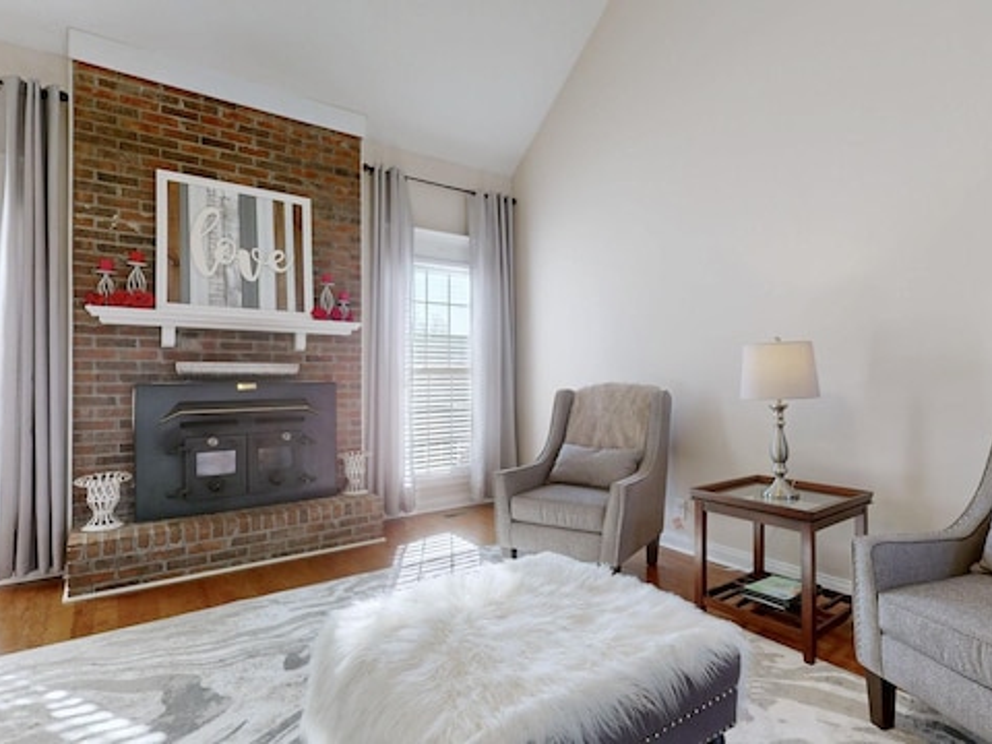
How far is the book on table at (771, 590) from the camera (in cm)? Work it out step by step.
Edge pixels: (743, 584), (798, 598)
True size ≈ 25.6 cm
Apparent size = √((798 − 743)² + (598 − 584)²) = 57 px
Focal length ≈ 600 px
Depth = focal length × true size ÷ apparent size = 600 × 25.6 ÷ 57 = 269.5 cm
